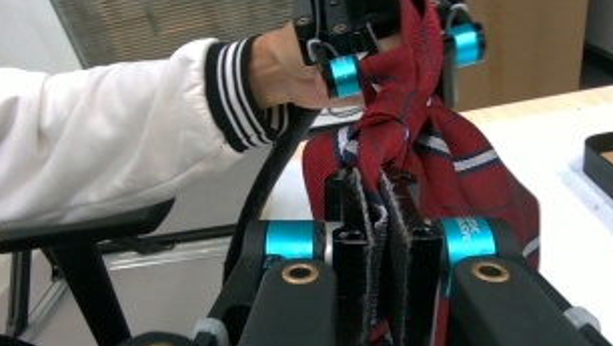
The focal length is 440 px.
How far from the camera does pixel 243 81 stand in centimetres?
33.3

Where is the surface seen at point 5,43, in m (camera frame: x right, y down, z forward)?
(-1.506, -0.650, 2.244)

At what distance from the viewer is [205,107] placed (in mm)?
347

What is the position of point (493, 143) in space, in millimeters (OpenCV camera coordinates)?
(212, -34, 483)

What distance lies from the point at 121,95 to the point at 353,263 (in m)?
0.331

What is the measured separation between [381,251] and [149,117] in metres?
0.309

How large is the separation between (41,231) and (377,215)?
50.8 centimetres

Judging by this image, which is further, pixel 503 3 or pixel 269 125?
pixel 503 3

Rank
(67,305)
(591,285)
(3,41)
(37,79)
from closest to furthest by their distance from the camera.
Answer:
(591,285) < (37,79) < (67,305) < (3,41)

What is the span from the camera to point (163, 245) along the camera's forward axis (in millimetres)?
1568

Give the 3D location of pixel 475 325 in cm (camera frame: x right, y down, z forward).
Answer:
(2.4, 2.2, 6.0)

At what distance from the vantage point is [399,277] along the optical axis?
3.19 inches

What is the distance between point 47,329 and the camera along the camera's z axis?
1.352 meters

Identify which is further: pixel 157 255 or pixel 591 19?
pixel 591 19

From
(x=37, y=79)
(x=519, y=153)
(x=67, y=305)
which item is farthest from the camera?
(x=67, y=305)

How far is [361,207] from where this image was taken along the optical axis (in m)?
0.092

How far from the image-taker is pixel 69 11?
2.516 m

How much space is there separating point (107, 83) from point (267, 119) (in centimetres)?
13.8

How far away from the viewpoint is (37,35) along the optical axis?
2.429 m

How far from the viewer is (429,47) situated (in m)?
0.147

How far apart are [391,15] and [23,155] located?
0.326 metres

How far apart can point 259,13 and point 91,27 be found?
96.8 cm

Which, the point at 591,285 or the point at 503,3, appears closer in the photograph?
the point at 591,285
